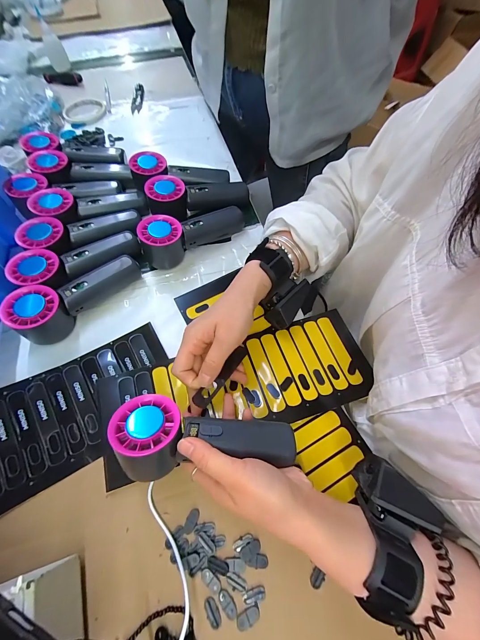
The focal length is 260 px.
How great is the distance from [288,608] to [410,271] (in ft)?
1.236

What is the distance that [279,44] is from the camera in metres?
0.360

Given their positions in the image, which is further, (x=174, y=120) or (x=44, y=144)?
(x=174, y=120)

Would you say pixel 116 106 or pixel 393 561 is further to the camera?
pixel 116 106

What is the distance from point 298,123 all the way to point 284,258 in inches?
10.84

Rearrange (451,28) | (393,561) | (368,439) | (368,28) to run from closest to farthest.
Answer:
(393,561)
(368,439)
(368,28)
(451,28)

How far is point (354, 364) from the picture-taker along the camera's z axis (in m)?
0.315

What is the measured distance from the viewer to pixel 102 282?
0.347 m

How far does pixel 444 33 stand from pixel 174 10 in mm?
1558

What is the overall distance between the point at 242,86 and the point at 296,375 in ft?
1.554

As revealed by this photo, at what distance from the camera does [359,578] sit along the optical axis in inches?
7.09

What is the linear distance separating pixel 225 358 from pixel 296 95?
40.9cm

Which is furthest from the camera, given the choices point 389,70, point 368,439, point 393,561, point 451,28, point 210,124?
point 451,28

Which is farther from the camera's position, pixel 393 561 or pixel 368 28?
pixel 368 28

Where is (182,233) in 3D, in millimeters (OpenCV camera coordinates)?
(-82, -123, 376)

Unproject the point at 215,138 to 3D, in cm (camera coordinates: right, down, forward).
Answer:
(-4.8, -35.9, 52.2)

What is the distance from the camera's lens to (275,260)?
28.8 centimetres

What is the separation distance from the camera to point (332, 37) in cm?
34.7

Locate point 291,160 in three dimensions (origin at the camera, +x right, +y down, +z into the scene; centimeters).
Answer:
(9.1, -28.0, 46.4)

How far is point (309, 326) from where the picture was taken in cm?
34.1

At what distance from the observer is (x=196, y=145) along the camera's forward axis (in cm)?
51.7

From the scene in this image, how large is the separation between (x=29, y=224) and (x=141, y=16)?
1.112m

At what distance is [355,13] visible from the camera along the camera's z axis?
343 millimetres
